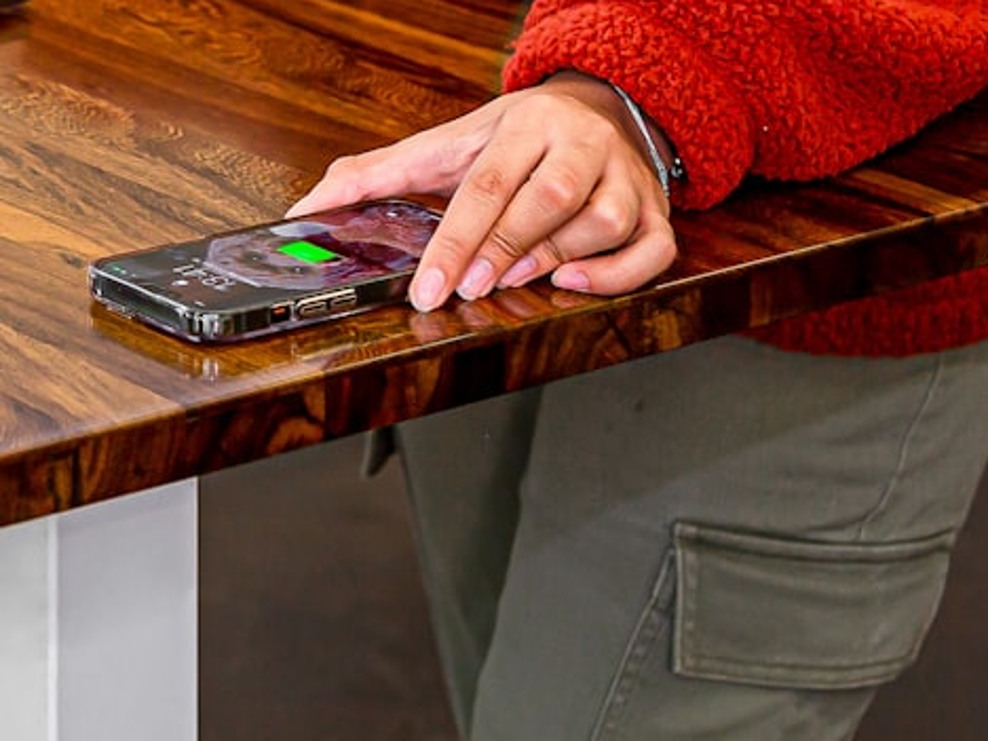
Operator: Can you measure the point at (887, 241) to the smartphone seen at (271, 273)?
(1) 0.26m
(2) 0.16m
Robot: 1
Operator: From where this photo was taken, how far away is the smartphone?
(1) 0.71m
(2) 0.34m
(3) 0.16m
(4) 1.52m
Robot: 4
Operator: How far does the point at (131, 378) sit from the point at (811, 167)?
(1) 0.19m
(2) 0.34m
(3) 0.11m
Robot: 2
